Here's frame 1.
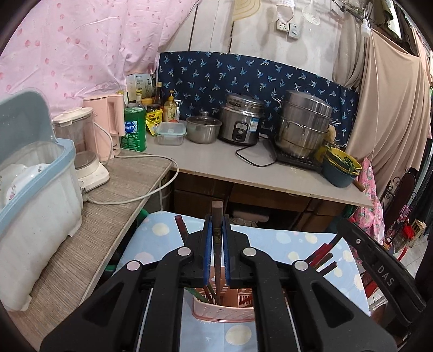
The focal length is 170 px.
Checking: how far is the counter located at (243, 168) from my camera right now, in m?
0.691 m
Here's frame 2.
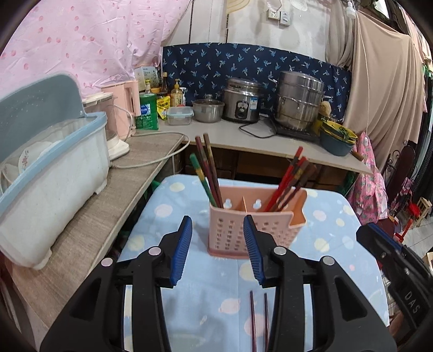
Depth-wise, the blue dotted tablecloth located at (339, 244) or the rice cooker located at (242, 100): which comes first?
the blue dotted tablecloth
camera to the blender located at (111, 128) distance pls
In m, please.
0.498 m
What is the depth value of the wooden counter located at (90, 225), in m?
0.272 m
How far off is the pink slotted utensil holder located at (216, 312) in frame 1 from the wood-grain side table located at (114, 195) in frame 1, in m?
0.382 m
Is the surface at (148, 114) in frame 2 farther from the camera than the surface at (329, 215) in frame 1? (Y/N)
N
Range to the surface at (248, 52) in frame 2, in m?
0.896 m
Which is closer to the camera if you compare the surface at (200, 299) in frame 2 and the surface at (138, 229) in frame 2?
the surface at (200, 299) in frame 2
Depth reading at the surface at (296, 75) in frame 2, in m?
0.670 m
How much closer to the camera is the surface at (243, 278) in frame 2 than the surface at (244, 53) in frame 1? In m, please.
0.624 m
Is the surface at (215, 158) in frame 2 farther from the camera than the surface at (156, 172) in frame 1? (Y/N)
Y
